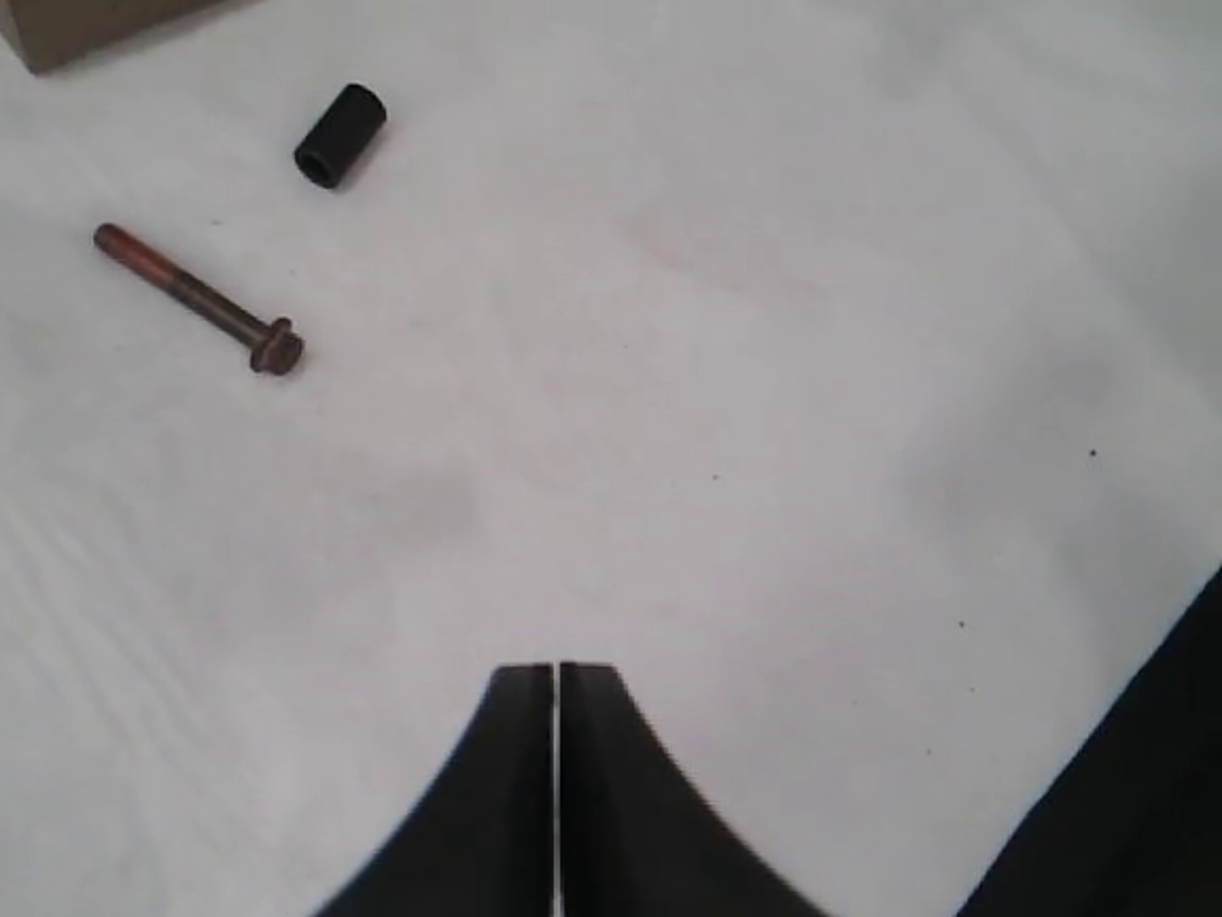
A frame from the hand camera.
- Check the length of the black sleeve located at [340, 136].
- About 3.8 centimeters.
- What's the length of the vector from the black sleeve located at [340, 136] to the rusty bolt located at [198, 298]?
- About 7.8 centimeters.
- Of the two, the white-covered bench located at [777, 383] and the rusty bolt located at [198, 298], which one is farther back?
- The white-covered bench.
